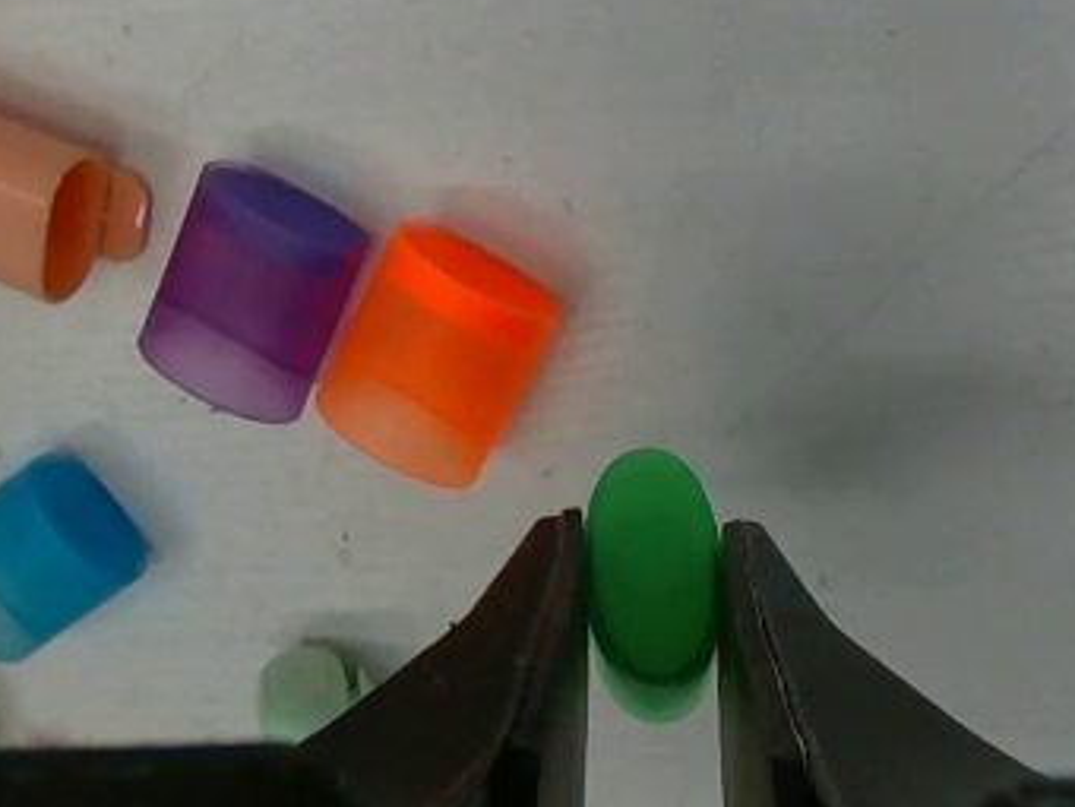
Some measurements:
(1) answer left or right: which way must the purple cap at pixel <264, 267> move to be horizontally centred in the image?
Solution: Right.
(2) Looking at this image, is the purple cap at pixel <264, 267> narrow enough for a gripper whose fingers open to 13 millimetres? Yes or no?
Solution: No.
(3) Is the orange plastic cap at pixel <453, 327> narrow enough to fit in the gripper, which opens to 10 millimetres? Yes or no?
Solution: No.
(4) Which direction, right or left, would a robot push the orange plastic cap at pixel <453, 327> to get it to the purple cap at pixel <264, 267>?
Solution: Left.
